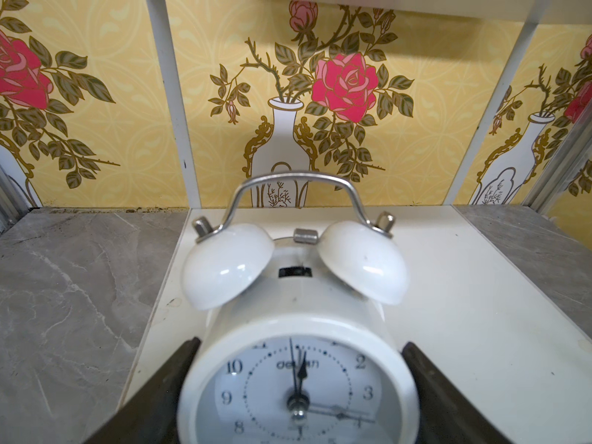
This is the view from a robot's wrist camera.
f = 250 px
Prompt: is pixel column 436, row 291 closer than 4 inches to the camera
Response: Nope

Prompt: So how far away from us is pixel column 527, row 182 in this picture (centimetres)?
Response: 63.7 centimetres

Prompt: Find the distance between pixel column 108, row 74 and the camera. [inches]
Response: 15.6 inches

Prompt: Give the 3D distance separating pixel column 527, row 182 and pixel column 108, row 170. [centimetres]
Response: 97.4 centimetres

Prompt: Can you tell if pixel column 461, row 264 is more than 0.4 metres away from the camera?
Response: Nope

